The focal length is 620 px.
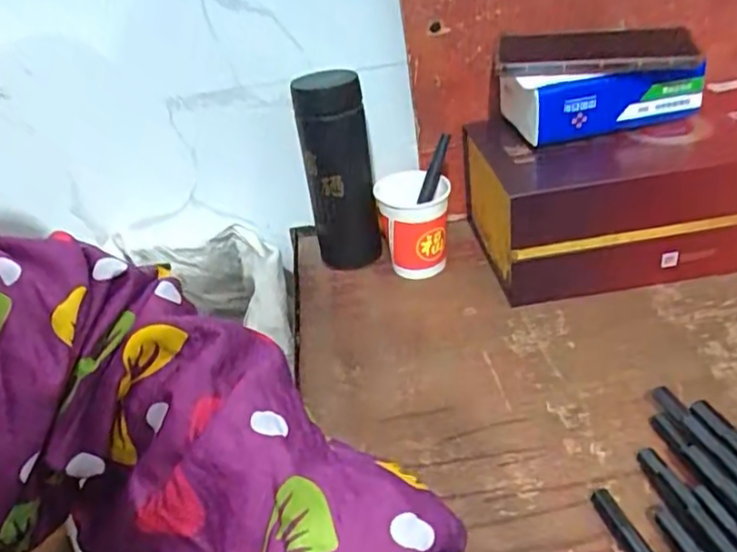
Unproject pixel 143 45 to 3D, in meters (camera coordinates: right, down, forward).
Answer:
(-0.212, -0.217, 0.591)

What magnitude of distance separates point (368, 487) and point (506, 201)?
0.330 metres

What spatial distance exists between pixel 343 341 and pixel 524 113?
248 millimetres

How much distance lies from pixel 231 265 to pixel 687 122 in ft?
1.513

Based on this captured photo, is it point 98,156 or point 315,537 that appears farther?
point 98,156

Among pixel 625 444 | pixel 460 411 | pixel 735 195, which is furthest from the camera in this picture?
pixel 735 195

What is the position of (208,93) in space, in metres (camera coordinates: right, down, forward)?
(-0.154, -0.176, 0.607)

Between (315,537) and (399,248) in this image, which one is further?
(399,248)

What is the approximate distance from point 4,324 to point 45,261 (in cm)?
4.0

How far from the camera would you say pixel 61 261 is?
0.298 metres

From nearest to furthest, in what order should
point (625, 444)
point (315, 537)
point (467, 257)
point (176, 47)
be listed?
point (315, 537) < point (625, 444) < point (176, 47) < point (467, 257)

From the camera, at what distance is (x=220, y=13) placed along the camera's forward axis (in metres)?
0.558

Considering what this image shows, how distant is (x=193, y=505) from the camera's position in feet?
0.815

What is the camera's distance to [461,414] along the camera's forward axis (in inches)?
17.67

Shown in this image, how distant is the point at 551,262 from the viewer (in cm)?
52.6

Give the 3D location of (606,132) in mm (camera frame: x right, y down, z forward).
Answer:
(216, -130, 562)

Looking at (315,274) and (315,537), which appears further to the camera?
(315,274)

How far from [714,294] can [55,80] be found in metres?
0.635

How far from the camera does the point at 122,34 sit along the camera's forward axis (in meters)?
0.589

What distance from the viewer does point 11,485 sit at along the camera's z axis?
269 millimetres

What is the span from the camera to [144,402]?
0.940 feet

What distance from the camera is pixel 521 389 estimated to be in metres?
0.463
